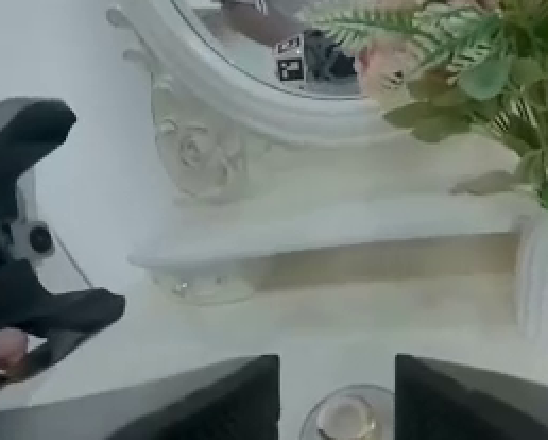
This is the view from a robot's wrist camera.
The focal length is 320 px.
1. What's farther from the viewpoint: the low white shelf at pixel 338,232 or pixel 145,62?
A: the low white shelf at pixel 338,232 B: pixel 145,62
B
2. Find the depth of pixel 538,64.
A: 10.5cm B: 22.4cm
A
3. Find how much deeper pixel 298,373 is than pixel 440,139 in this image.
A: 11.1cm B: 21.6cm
A
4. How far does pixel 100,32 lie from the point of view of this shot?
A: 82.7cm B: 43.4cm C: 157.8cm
B
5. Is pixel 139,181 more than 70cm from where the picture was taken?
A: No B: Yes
A
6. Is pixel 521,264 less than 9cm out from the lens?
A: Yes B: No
B
